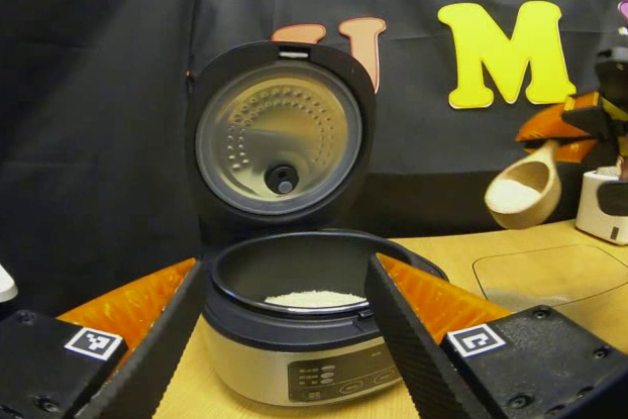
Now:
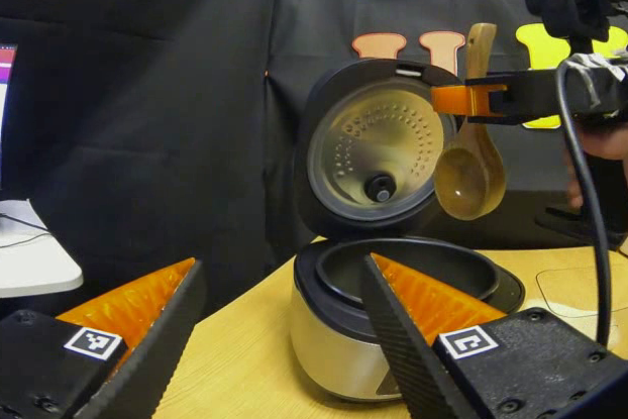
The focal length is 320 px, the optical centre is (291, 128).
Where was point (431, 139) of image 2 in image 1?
[333, 124]
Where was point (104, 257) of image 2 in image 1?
[38, 269]
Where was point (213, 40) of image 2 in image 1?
[132, 44]
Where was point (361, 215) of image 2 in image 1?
[267, 209]
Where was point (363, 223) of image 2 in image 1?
[270, 217]
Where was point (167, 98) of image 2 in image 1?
[88, 105]
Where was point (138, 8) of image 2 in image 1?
[57, 16]
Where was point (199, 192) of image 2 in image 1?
[129, 199]
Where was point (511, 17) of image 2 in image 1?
out of view
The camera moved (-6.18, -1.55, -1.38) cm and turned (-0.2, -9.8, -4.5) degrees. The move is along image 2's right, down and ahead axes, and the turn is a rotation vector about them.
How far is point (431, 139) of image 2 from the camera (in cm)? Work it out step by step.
Same point in image 1: (333, 124)
Lens distortion: too large to triangulate
Depth ≈ 36.8 cm
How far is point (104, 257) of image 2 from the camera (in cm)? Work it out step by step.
Same point in image 1: (38, 269)
Lens distortion: too large to triangulate
Depth ≈ 69.9 cm
